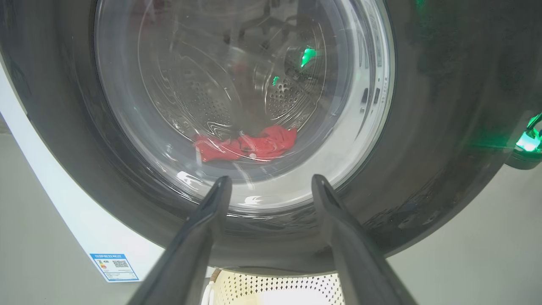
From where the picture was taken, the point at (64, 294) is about 422 millimetres away.
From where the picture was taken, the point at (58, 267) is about 455 millimetres away.
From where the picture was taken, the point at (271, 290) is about 461 millimetres away.
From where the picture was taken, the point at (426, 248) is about 613 millimetres away.
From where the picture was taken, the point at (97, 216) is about 332 millimetres away.
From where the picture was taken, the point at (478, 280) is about 530 millimetres away.
